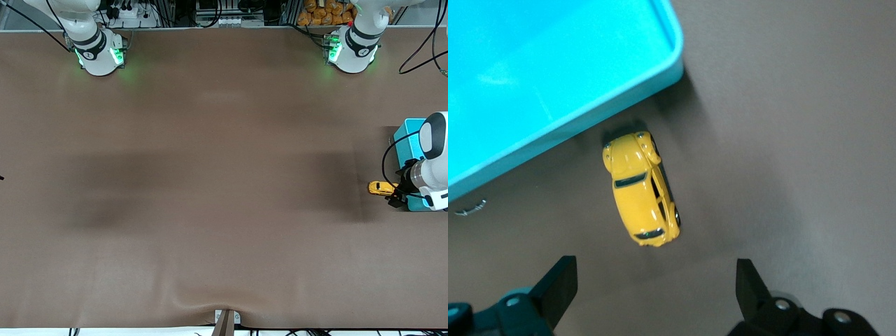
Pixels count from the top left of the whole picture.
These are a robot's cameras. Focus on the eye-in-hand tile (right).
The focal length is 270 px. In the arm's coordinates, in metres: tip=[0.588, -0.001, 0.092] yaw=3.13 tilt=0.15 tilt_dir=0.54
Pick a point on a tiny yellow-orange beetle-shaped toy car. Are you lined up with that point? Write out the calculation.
Tiny yellow-orange beetle-shaped toy car: pixel (641, 188)
Spot straight below the gripper: (674, 224)
Error right in the image ~ -0.026 m
Error up in the image ~ 0.037 m
Image right, in the arm's axes = (cos(yaw), sin(yaw)) = (cos(3.13), sin(3.13)) = (-1.000, 0.012)
Image up, in the arm's axes = (-sin(yaw), cos(yaw)) = (-0.012, -1.000)
Move = error right * image right + error up * image up = -0.026 * (-1.000, 0.012) + 0.037 * (-0.012, -1.000) = (0.026, -0.037) m
Target = tip + move = (0.588, -0.001) + (0.026, -0.037) = (0.614, -0.038) m
Distance to move = sqrt(0.026**2 + (-0.037)**2) = 0.045 m
Lined up (within 0.02 m)? 0.045 >= 0.02, so no
